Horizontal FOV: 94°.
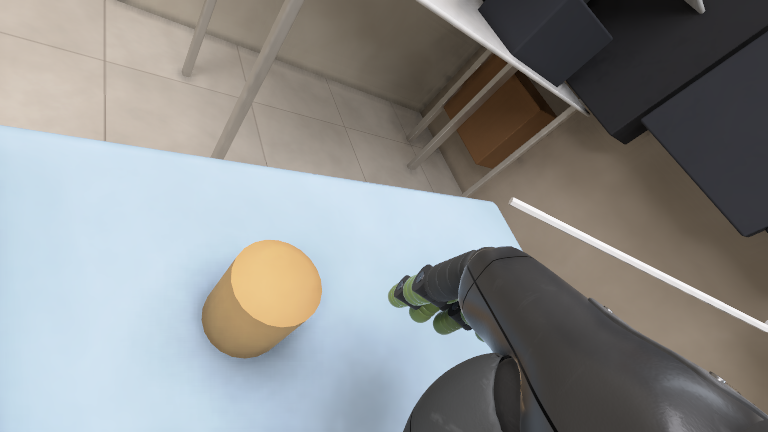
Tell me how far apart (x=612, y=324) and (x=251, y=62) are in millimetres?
1919

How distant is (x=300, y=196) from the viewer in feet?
1.117

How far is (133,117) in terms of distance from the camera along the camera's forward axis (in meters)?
1.168

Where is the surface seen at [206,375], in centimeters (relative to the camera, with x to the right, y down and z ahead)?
(-10.4, 9.4, 21.3)

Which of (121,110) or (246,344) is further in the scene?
(121,110)

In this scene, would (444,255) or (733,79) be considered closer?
(444,255)

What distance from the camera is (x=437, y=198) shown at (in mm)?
495

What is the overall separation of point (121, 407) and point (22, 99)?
4.086 ft

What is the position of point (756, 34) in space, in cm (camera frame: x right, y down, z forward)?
(112.4, -54.8, 109.6)

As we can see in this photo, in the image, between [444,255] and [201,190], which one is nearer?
[201,190]

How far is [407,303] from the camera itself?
20.1 centimetres

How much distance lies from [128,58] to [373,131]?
1.142 m

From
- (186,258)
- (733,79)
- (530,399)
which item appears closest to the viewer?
(530,399)

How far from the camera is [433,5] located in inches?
32.54

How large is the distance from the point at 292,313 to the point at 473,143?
1.826 metres

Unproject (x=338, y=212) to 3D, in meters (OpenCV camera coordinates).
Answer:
(-0.045, -0.003, 0.360)

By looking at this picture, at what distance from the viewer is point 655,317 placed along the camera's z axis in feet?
5.037

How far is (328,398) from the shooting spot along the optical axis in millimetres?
249

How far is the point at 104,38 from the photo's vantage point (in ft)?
4.178

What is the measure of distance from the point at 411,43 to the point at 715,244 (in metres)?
1.698

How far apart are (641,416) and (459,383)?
0.041 meters

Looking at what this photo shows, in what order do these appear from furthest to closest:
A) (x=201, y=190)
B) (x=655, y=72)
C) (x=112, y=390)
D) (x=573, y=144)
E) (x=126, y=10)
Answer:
1. (x=573, y=144)
2. (x=126, y=10)
3. (x=655, y=72)
4. (x=201, y=190)
5. (x=112, y=390)

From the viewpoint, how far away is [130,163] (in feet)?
0.845
